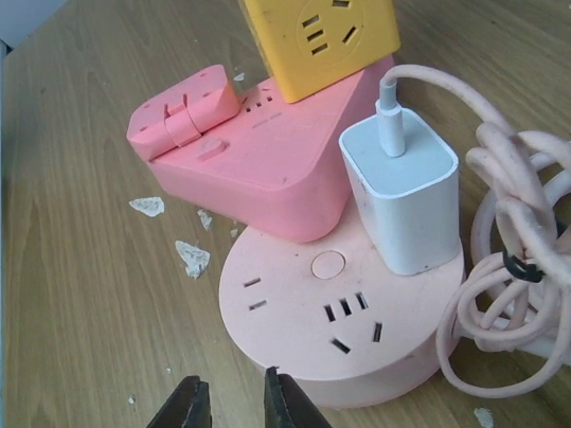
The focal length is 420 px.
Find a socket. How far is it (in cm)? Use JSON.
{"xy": [317, 309], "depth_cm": 16.1}
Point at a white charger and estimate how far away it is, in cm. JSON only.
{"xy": [407, 190], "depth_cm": 12.2}
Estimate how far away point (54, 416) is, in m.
0.26
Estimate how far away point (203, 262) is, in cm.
25.1
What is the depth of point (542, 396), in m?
0.15
